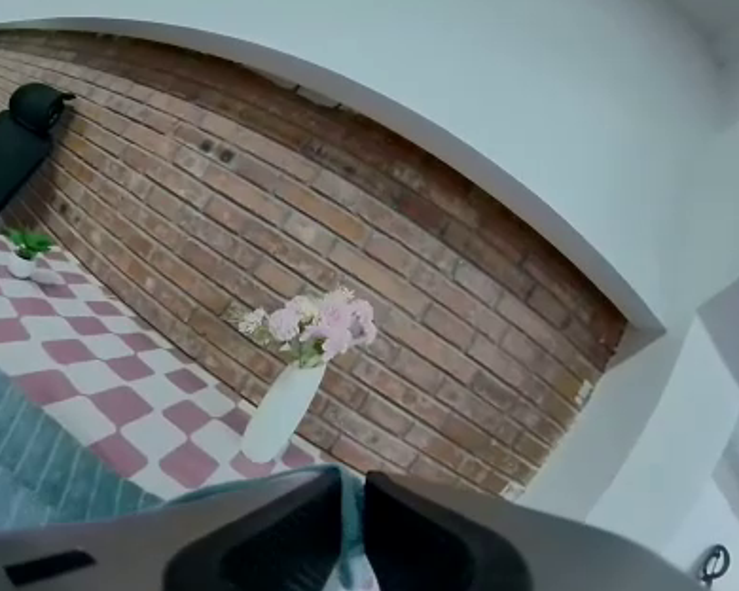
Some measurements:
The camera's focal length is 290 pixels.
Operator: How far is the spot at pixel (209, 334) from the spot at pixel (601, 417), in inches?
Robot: 36.9 inches
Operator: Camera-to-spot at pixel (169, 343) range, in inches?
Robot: 22.7 inches
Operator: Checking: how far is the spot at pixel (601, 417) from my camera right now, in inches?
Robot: 20.8 inches
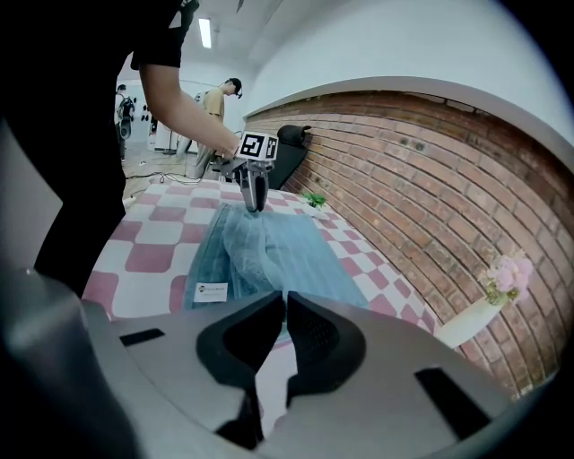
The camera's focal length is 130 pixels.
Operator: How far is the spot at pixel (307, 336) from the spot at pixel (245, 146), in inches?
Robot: 13.7 inches
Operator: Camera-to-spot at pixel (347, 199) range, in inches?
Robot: 25.7 inches
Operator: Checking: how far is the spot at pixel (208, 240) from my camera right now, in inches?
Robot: 9.9 inches
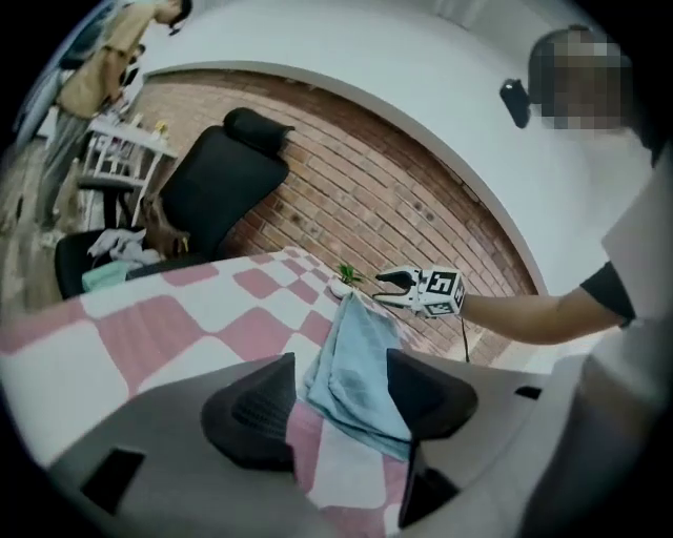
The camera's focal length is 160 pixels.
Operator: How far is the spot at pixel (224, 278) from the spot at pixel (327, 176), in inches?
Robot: 23.8 inches
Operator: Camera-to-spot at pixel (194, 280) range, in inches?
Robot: 6.2 inches
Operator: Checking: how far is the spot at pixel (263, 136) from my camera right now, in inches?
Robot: 18.7 inches
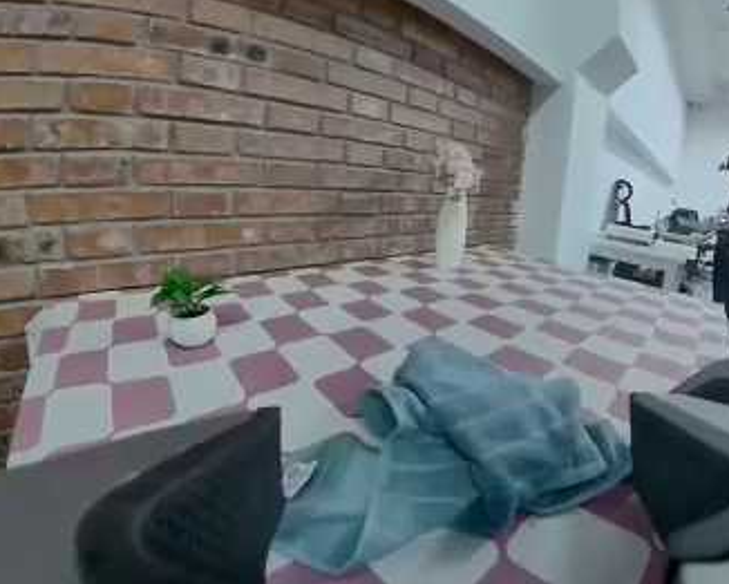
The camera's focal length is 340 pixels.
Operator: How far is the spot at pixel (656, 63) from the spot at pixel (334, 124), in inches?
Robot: 130.8 inches
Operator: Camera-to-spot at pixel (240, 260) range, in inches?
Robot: 28.0 inches
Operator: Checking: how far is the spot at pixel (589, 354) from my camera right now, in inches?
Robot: 17.0 inches
